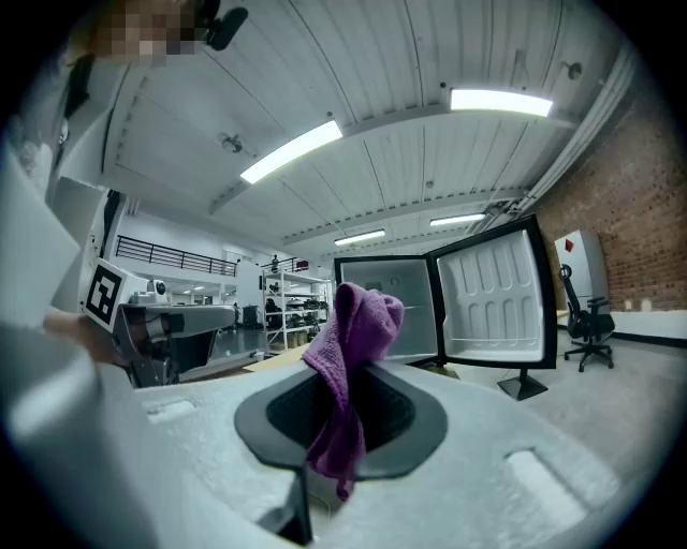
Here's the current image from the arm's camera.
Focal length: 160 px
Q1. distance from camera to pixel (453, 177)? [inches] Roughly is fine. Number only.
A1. 82

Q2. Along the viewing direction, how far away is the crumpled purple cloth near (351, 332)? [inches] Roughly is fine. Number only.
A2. 4

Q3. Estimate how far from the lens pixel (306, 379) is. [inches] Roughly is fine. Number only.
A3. 3

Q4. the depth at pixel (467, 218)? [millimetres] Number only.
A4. 2710

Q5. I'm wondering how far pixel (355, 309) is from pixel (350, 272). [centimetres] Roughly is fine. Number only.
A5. 55

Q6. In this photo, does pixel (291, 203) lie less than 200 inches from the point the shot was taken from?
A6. Yes.

